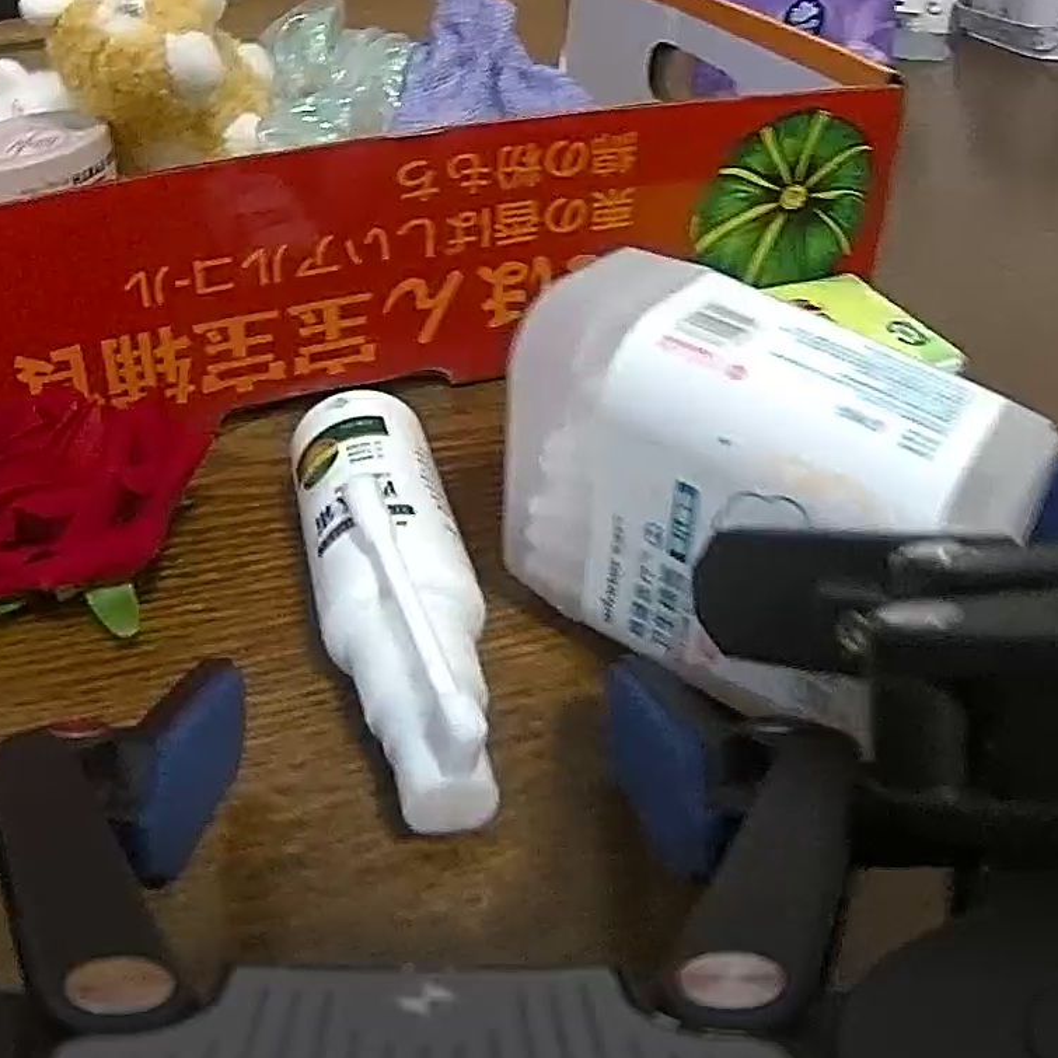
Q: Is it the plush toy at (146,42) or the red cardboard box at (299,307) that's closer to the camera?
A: red cardboard box
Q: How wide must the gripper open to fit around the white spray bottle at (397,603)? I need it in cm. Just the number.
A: 2.7
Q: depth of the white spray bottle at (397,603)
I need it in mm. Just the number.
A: 160
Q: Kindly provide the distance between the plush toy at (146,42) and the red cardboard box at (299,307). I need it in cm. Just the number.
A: 10.8
